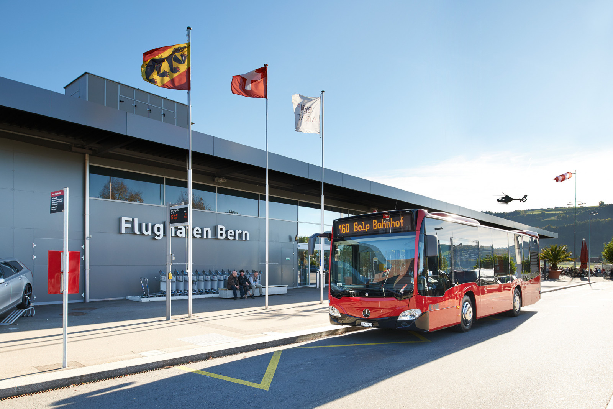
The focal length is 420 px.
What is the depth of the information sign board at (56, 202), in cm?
685.2
